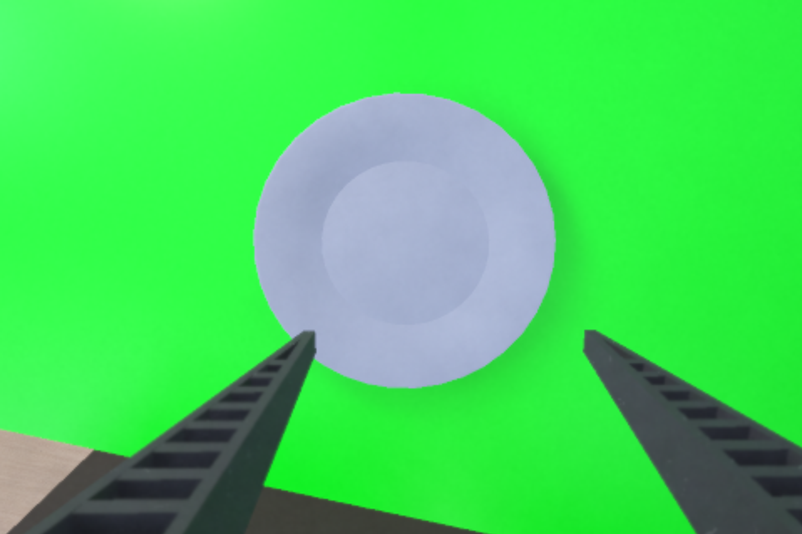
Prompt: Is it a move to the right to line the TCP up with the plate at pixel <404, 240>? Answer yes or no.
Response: no

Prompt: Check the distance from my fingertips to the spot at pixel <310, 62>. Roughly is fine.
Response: about 331mm

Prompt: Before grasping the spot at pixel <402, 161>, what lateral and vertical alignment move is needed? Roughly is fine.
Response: 26mm to the left and 43mm up

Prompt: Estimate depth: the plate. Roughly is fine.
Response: about 445mm

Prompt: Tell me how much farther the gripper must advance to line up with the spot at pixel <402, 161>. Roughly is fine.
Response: about 283mm

